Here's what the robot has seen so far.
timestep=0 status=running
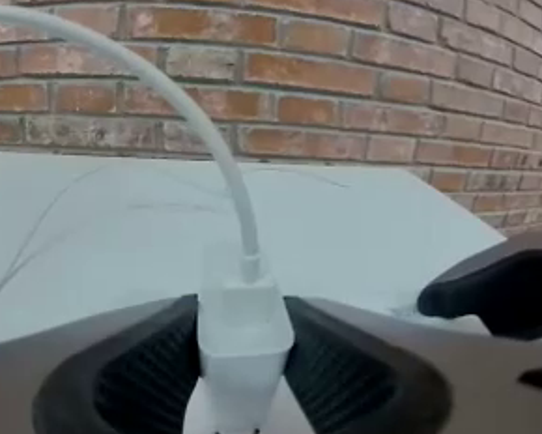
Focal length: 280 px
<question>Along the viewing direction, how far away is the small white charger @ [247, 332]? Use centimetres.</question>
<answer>9.4 cm or so.</answer>
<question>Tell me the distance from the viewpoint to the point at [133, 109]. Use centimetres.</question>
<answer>Approximately 38.9 cm.</answer>
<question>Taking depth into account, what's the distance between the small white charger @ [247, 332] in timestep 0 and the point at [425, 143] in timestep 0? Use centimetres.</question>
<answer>I'd say 57.6 cm.</answer>
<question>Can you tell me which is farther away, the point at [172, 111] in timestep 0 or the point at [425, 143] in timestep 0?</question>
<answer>I think the point at [425, 143] in timestep 0.</answer>
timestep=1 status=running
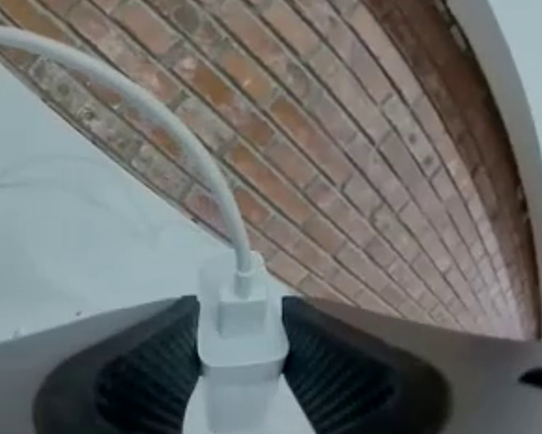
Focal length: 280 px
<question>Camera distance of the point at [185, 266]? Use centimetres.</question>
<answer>43.1 cm or so.</answer>
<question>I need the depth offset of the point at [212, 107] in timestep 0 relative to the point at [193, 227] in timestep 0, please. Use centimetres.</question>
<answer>11.4 cm farther.</answer>
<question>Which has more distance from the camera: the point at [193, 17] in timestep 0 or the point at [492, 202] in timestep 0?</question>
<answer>The point at [492, 202] in timestep 0, it's more distant.</answer>
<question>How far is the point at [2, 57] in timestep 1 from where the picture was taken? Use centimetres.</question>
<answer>31.6 cm.</answer>
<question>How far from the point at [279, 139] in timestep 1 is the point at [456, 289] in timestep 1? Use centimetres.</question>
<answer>Close to 88.7 cm.</answer>
